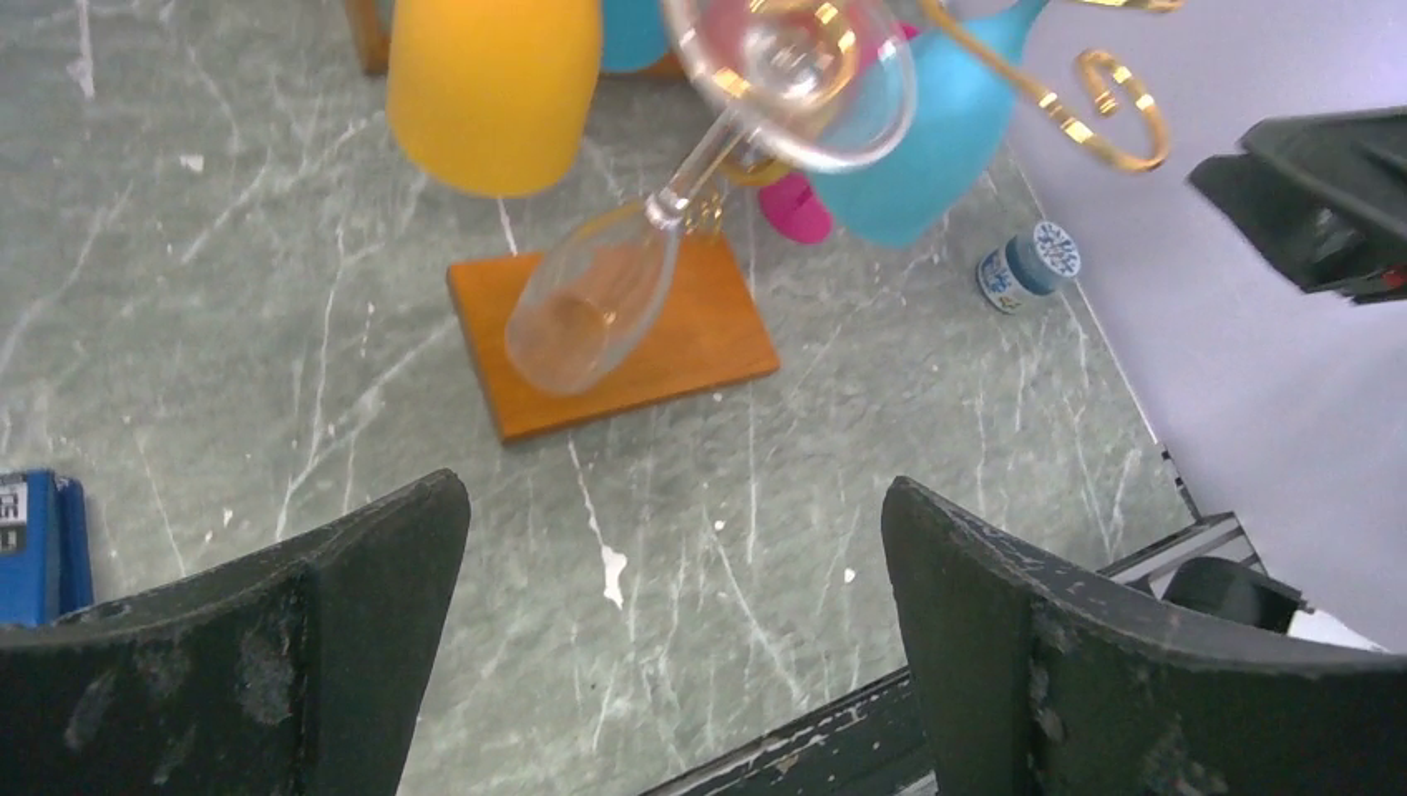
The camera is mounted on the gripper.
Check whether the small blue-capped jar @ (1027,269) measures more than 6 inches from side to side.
no
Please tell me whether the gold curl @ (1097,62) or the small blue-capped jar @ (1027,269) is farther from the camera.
From the camera's viewpoint, the farther of the gold curl @ (1097,62) and the small blue-capped jar @ (1027,269) is the small blue-capped jar.
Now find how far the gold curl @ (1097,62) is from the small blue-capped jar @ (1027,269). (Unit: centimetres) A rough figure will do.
From the small blue-capped jar @ (1027,269) to the gold curl @ (1097,62) it is 46 centimetres.
